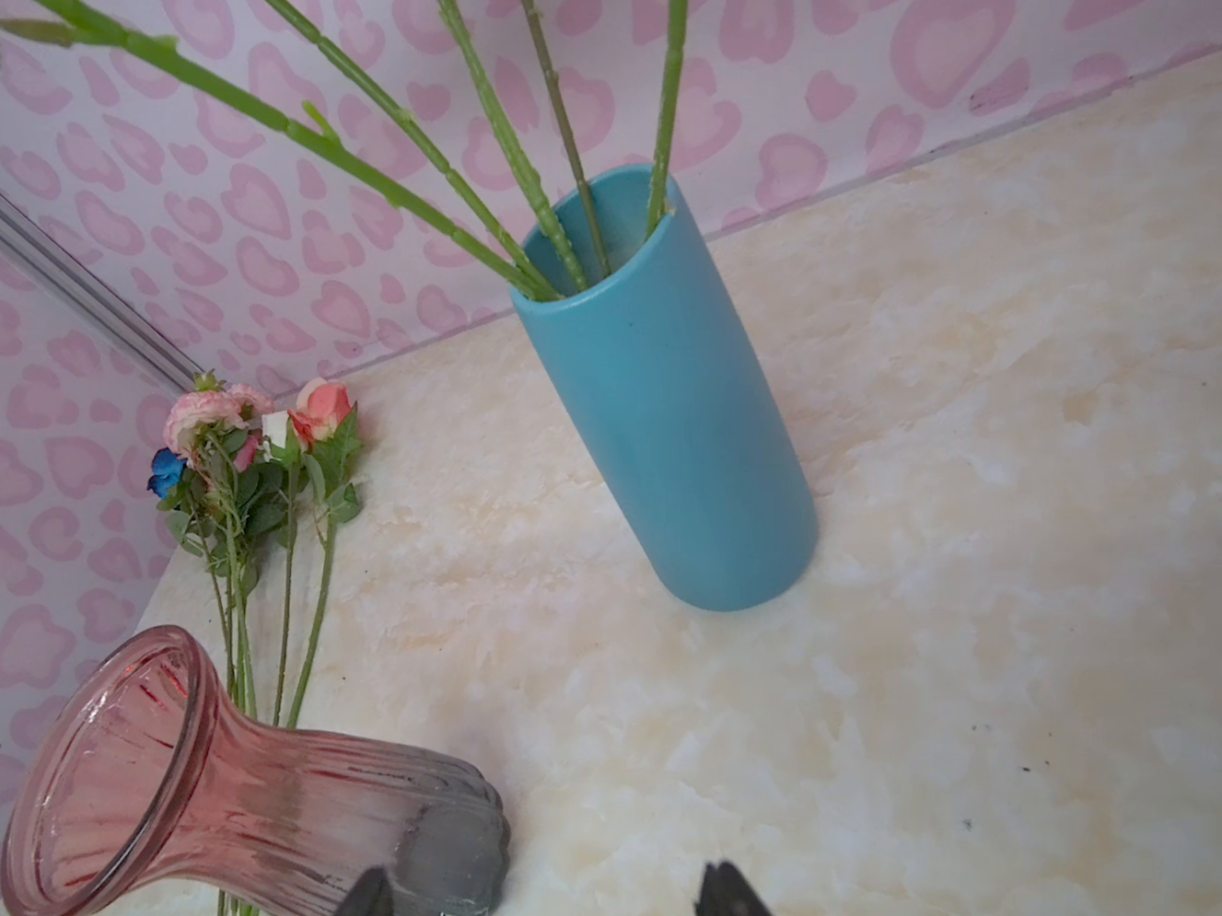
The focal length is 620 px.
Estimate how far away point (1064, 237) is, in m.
0.379
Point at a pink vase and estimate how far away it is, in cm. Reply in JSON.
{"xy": [170, 788], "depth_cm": 19.7}
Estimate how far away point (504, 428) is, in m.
0.560
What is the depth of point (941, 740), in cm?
28.5
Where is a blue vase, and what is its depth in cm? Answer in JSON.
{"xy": [643, 347], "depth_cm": 22.7}
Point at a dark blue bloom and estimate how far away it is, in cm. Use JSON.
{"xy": [164, 466], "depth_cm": 68.7}
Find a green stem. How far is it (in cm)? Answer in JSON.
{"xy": [526, 174], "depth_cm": 24.0}
